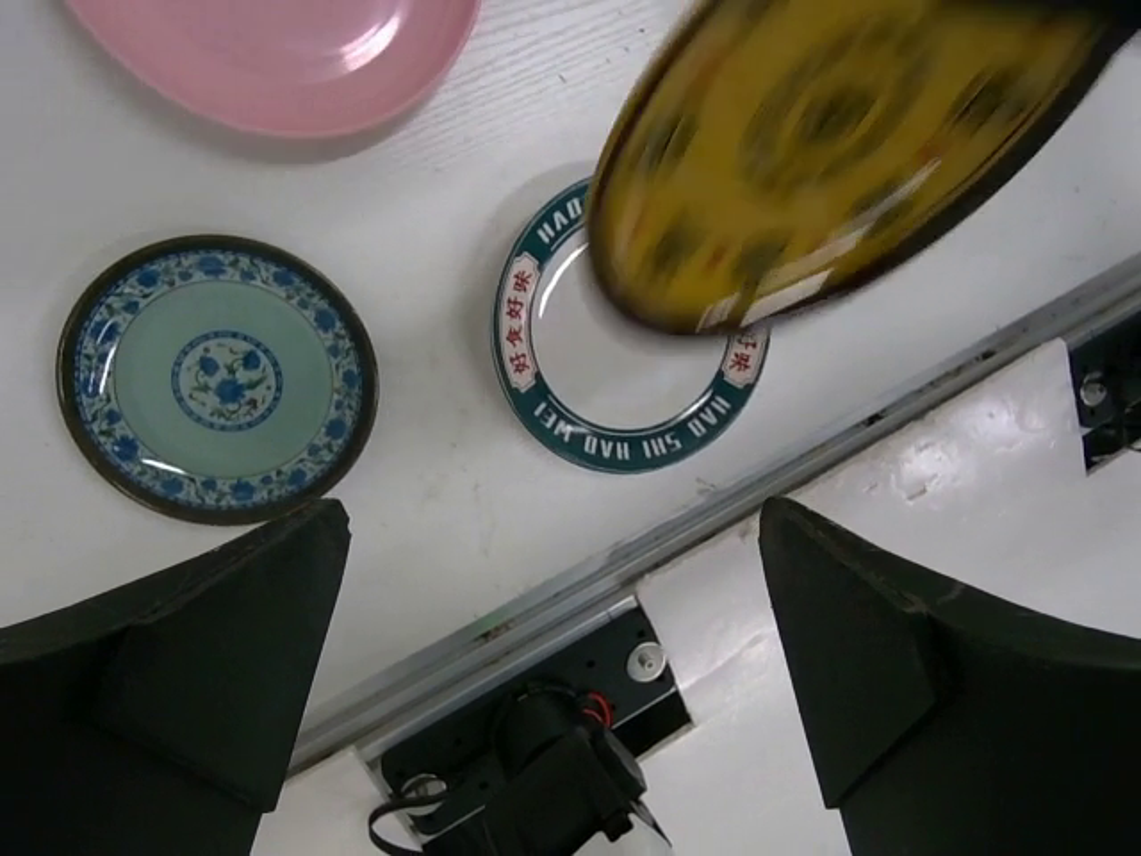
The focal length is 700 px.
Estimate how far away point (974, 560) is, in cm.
57.5
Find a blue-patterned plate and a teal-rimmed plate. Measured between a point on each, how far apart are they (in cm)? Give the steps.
Blue-patterned plate: pixel (216, 370), depth: about 36.5 cm
Teal-rimmed plate: pixel (615, 396), depth: about 43.3 cm
Offset in the image plane: about 21.4 cm
Depth offset = 43.3 - 36.5 = 6.8 cm
Distance = sqrt(offset in the image plane^2 + depth offset^2) = sqrt(21.4^2 + 6.8^2) = 22.5 cm
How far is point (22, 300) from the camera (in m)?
0.333
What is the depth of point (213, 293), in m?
0.357
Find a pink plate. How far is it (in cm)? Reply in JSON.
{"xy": [262, 66], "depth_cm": 33.9}
